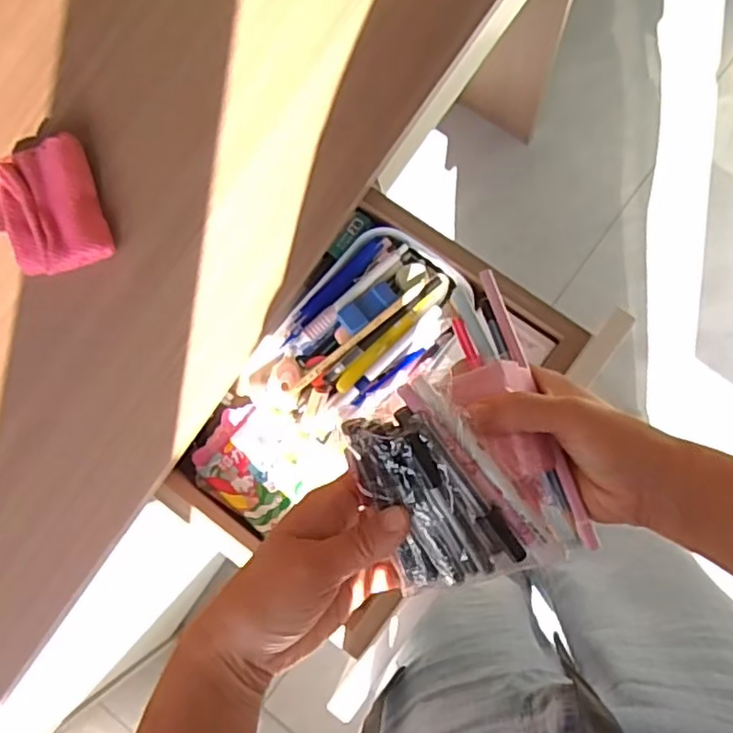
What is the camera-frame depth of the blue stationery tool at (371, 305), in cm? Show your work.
Opposite edges: (342, 327), (392, 286)
True size across the view ≈ 5.9 cm
Size in the image = √((392 − 342)² + (327 − 286)²) = 65 px
Focal length ≈ 660 px
Depth = focal length × true size ÷ size in the image = 660 × 5.9 ÷ 65 = 59.9 cm
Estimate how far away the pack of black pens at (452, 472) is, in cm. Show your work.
Opposite edges: (418, 377), (532, 567)
True size across the view ≈ 11.1 cm
Size in the image = √((532 − 418)² + (567 − 377)²) = 222 px
Depth = focal length × true size ÷ size in the image = 660 × 11.1 ÷ 222 = 33.0 cm
